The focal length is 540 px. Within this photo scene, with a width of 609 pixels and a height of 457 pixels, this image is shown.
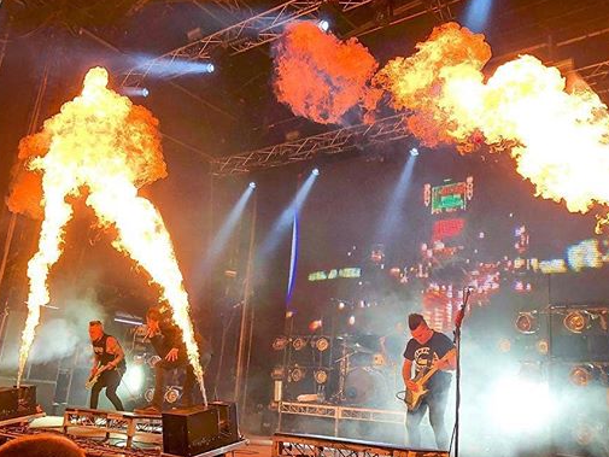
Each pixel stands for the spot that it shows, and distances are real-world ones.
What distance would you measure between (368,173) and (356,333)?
15.6ft

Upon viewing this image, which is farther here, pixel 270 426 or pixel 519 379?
pixel 270 426

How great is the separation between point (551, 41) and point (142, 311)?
1194 cm

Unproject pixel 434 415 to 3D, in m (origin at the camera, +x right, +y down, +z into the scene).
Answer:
(1.86, 2.67, 7.73)

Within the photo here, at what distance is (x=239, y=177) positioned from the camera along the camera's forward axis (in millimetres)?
17684

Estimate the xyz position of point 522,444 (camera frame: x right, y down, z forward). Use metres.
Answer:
(4.45, 4.40, 11.07)

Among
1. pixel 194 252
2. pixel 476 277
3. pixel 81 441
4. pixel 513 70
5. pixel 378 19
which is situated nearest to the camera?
pixel 81 441

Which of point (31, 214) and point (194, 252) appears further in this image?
point (194, 252)

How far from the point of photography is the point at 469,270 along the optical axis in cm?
1315

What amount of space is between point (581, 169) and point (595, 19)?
5.10 meters

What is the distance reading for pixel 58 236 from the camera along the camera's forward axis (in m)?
12.9

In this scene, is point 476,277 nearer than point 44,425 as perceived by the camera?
No

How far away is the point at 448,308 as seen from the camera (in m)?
13.3

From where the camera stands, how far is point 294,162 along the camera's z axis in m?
16.1

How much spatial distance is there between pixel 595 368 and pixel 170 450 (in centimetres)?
820

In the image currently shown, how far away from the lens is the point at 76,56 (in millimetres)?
13579

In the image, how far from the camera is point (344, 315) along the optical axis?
15.0 m

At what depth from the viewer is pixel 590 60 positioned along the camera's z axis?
11772 mm

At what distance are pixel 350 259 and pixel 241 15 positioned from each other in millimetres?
7247

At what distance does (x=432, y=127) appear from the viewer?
1379cm

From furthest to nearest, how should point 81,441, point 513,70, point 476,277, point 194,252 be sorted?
point 194,252
point 476,277
point 513,70
point 81,441

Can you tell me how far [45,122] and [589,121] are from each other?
11667 millimetres

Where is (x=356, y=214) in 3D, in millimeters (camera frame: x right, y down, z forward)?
(1539, -432, 15969)
